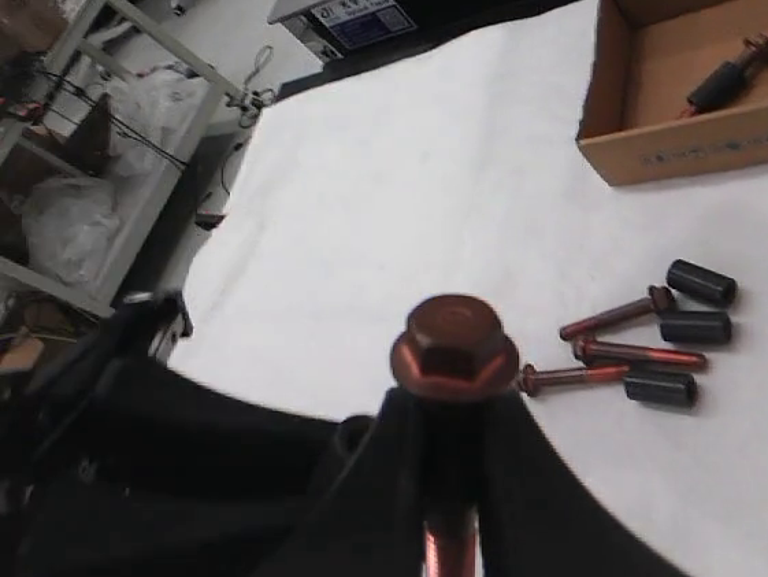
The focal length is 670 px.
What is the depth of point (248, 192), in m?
0.765
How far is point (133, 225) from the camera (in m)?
2.426
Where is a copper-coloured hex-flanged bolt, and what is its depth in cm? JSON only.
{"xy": [589, 350], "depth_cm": 39.2}
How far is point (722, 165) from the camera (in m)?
0.405
